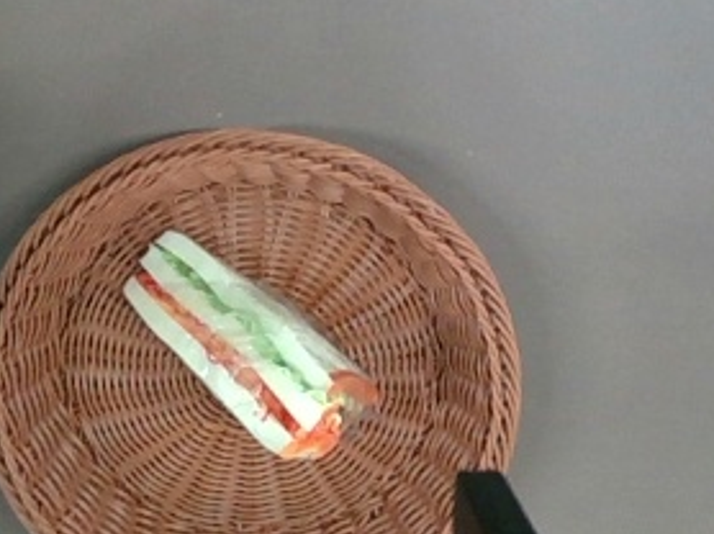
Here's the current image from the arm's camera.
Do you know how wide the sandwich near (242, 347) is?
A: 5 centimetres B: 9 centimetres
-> A
